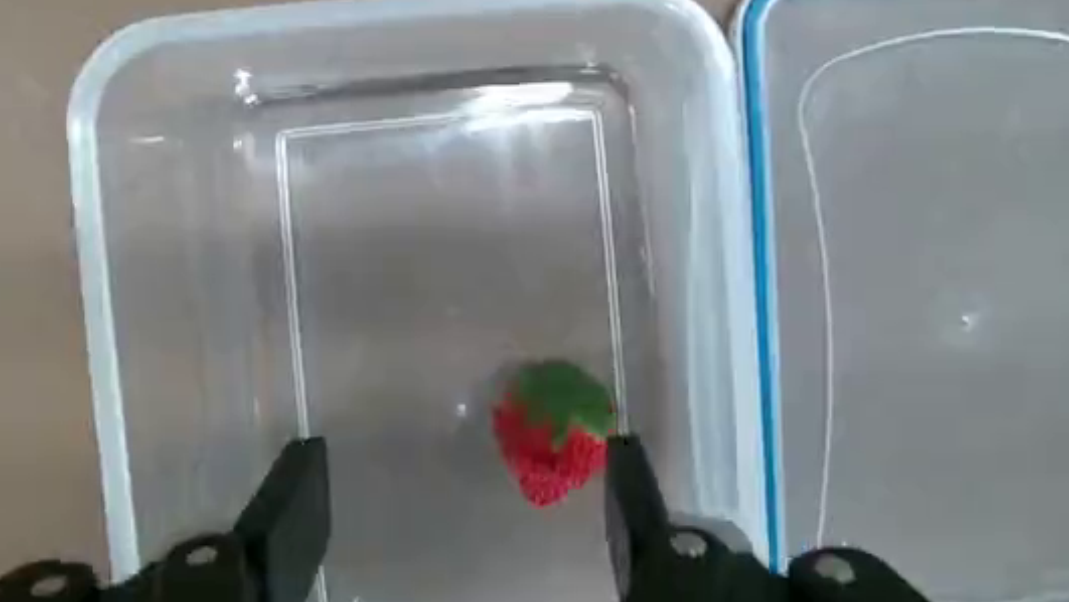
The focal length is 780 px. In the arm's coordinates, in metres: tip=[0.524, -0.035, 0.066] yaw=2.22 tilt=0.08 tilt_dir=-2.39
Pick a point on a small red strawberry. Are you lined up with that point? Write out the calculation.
Small red strawberry: pixel (550, 443)
Where the gripper would land: (486, 379)
Gap right in the image: about 0.017 m
Gap up in the image: about -0.012 m
Image right, in the arm's axes = (cos(yaw), sin(yaw)) = (cos(2.22), sin(2.22)) = (-0.605, 0.797)
Image up, in the arm's axes = (-sin(yaw), cos(yaw)) = (-0.797, -0.605)
Move = gap right * image right + gap up * image up = 0.017 * (-0.605, 0.797) + (-0.012) * (-0.797, -0.605) = (-0.001, 0.021) m
Goal = tip + move = (0.524, -0.035) + (-0.001, 0.021) = (0.523, -0.014) m
Length of the move = sqrt((-0.001)^2 + 0.021^2) = 0.021 m
Lined up (within 0.02 m)? 0.021 >= 0.02, so no
